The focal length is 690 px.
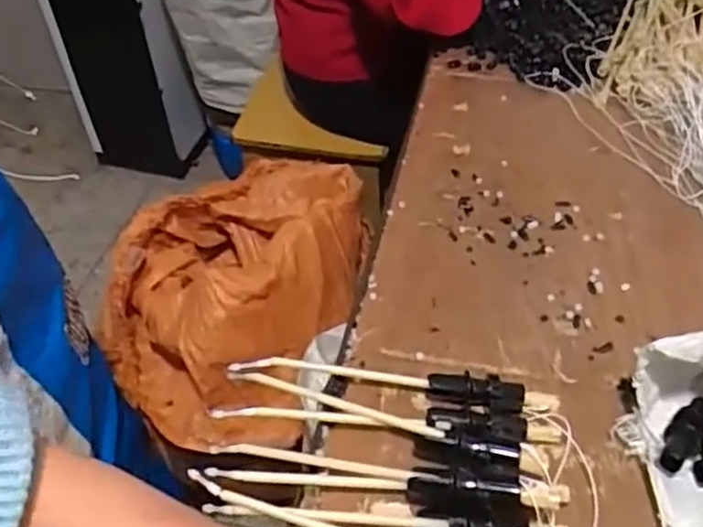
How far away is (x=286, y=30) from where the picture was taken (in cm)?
99.4

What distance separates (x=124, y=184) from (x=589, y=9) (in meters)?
1.133

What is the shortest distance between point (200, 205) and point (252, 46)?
1.670ft

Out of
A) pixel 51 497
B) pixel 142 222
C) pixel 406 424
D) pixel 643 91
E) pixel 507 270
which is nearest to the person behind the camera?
pixel 51 497

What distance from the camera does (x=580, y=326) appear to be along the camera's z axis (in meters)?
0.532

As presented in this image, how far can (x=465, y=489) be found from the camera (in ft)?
1.329

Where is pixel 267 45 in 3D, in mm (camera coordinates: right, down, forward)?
(-155, -407, 1292)

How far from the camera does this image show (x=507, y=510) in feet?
1.349

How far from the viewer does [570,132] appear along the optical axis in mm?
712

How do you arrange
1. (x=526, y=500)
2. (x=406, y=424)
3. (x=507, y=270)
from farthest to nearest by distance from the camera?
(x=507, y=270) → (x=406, y=424) → (x=526, y=500)

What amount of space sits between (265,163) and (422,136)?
1.004 feet

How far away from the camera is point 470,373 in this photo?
480 mm

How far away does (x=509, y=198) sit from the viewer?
2.066 ft

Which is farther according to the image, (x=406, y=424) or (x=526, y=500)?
(x=406, y=424)

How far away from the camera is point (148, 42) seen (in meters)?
1.441

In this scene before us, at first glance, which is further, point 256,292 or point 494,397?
point 256,292

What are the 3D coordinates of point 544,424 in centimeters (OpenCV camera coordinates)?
(13.1, 10.9, 46.4)

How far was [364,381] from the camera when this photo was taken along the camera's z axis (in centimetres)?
49.2

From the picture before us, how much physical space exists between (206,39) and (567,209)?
0.897m

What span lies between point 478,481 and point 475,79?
19.85 inches

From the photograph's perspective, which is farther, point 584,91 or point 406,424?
point 584,91

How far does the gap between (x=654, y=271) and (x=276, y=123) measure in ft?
2.555

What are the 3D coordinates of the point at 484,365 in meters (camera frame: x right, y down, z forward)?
(0.098, 0.075, 0.504)
